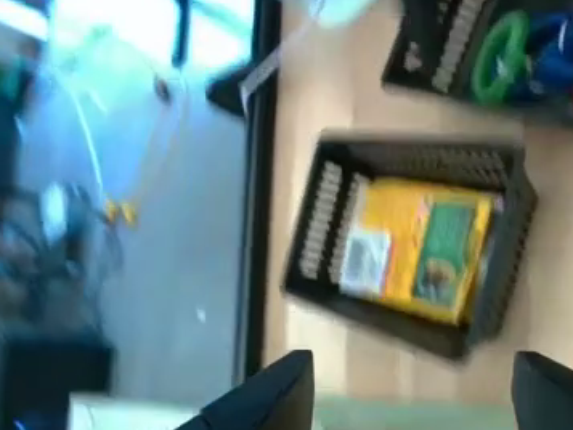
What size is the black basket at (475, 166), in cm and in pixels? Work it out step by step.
Actual size: about 11.1 cm
Edge pixels: (384, 332), (435, 140)
Size in pixels = sqrt((435 - 384)^2 + (332 - 140)^2) = 199 px
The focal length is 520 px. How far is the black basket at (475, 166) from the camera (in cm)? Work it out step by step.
Depth = focal length * actual size / size in pixels = 520 * 11.1 / 199 = 29.0 cm
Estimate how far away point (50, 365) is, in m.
2.509
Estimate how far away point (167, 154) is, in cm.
260.6
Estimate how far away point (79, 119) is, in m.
3.634
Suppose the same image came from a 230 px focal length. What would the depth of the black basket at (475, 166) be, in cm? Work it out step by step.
Depth = focal length * actual size / size in pixels = 230 * 11.1 / 199 = 12.8 cm
